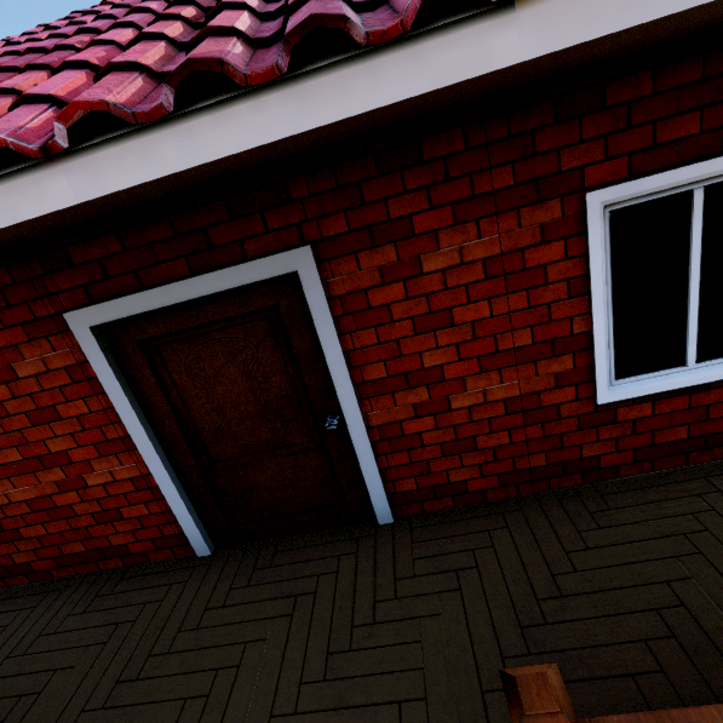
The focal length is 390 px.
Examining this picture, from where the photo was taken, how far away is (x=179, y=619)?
9.27 ft

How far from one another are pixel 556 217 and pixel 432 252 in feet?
2.45

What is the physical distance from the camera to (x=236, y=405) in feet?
9.64

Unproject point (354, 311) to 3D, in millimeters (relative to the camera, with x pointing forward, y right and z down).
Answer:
(2569, -47, -326)

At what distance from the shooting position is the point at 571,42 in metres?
1.51

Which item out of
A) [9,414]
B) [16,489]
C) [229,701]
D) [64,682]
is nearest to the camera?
[229,701]

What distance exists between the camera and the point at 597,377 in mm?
2623

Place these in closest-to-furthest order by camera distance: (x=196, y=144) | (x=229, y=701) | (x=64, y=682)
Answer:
(x=196, y=144)
(x=229, y=701)
(x=64, y=682)

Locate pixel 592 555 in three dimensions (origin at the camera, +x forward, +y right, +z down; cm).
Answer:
(243, 147, 123)

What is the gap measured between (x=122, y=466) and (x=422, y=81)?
3305 mm

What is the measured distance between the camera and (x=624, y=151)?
7.10 ft

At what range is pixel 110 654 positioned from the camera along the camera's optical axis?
2709mm

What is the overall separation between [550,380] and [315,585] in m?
2.22

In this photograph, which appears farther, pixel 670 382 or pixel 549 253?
pixel 670 382

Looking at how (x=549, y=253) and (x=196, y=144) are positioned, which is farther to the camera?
(x=549, y=253)

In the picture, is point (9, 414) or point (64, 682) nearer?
point (64, 682)

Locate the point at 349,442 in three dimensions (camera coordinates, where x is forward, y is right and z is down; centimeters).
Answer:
(297, -9, 63)

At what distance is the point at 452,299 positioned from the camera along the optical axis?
2510 millimetres

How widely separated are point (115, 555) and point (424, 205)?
3885 mm

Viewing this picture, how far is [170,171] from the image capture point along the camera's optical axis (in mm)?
1740

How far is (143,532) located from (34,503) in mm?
925

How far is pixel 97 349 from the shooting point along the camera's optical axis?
2.71 meters

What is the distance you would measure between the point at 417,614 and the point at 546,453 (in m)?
1.46
